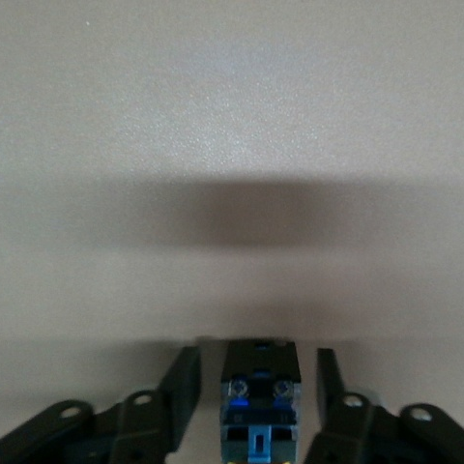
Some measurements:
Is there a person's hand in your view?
No, there isn't.

Euclidean distance, fingertips → the point seen at (259, 444) (cm)?
roughly 3.2 centimeters

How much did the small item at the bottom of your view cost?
I can't tell its price from a photo.

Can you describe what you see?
I see a small black and blue object between two black gripper fingers at the bottom, against a plain greyish-beige surface with a blurry dark shadow across it.

